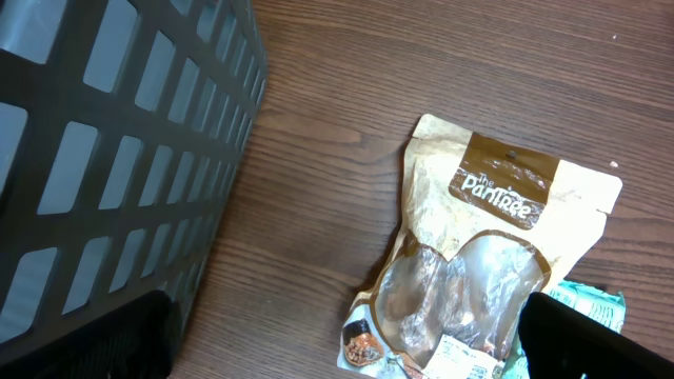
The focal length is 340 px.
Quick check: is the end effector to the left of the brown Pantree snack bag at (507, 206)?
yes

Would the snack pouch at (602, 305) have to shift to the right or to the left to be centred horizontally in the shot?
left

Looking at the picture, is the snack pouch at (602, 305) down or up from the brown Pantree snack bag at (507, 206)? Just say which.
down

